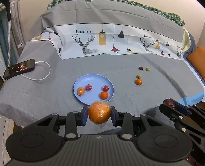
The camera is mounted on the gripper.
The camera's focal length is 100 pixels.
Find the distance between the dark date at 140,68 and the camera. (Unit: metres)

approx. 0.633 m

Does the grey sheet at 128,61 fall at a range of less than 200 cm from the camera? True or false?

true

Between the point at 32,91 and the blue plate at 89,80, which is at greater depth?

the blue plate at 89,80

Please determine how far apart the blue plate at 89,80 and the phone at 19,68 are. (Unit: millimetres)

approx. 362 mm

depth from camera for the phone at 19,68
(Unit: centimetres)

approx. 28.7 cm

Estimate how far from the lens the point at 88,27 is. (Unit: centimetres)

approx. 65.6 cm

